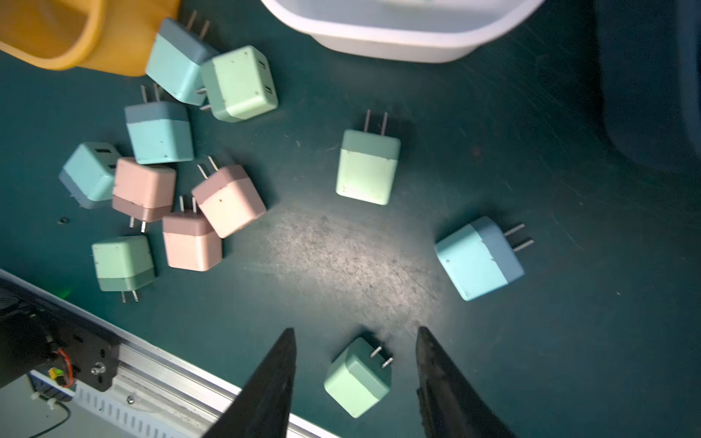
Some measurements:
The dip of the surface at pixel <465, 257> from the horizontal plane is 7°.
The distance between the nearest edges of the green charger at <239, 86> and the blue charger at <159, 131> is 3.4 cm.
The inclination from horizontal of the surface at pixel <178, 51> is 3°.
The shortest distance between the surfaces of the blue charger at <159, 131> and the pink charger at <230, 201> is 2.2 cm.
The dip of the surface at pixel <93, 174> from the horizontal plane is 4°.
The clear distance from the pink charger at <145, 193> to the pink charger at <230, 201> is 3.9 cm.
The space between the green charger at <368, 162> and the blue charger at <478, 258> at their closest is 4.8 cm.
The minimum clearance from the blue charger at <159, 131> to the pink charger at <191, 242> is 2.9 cm.
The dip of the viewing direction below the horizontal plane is 75°.
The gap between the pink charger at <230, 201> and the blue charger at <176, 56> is 4.6 cm.
